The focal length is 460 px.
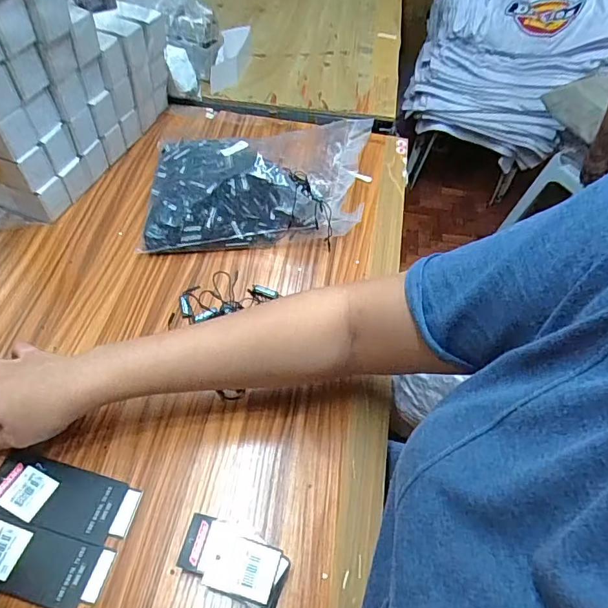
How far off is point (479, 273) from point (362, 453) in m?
0.211

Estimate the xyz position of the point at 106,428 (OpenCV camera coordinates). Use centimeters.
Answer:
(-17.6, 11.0, 40.2)

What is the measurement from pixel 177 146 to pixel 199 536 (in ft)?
1.452

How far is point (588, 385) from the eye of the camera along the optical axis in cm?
19.2

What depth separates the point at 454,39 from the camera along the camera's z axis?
1.537m

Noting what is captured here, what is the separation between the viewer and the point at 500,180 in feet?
6.320

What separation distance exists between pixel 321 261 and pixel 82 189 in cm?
31.1

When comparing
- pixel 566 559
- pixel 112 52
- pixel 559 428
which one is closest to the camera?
pixel 566 559

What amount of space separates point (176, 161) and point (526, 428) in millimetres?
481

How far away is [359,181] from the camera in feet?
2.065

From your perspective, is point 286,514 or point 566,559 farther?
point 286,514

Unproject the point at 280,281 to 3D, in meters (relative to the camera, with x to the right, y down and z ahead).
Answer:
(-0.027, -0.026, 0.528)

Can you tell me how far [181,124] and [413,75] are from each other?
124.2cm

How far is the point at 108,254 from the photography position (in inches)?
20.87

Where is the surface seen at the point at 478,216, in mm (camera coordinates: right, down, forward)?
(734, -366, 1980)

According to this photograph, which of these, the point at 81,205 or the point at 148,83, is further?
the point at 148,83

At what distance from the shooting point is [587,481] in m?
0.176

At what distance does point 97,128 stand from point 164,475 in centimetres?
42.8

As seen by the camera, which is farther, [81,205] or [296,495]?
[81,205]

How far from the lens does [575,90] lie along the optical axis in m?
1.401

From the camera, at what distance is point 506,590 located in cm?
19.5

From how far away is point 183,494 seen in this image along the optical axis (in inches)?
14.90

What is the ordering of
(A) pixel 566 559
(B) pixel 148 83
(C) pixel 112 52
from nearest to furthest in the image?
(A) pixel 566 559 < (C) pixel 112 52 < (B) pixel 148 83
